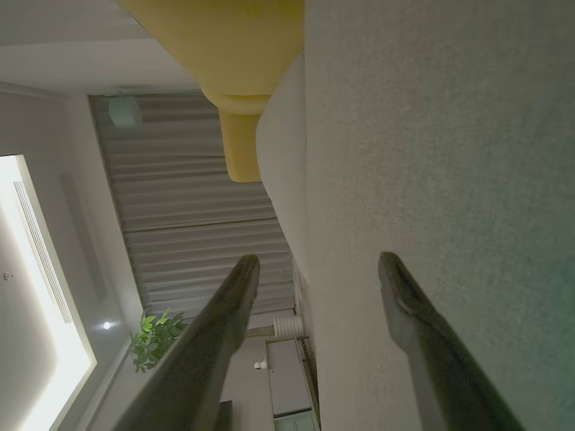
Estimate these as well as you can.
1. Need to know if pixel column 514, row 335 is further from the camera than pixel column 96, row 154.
no
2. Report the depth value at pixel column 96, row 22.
about 158 centimetres
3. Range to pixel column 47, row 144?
about 312 centimetres
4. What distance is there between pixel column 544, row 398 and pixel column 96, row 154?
about 414 centimetres
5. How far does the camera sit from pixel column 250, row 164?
about 286 centimetres
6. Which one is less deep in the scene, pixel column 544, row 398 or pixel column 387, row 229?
pixel column 544, row 398
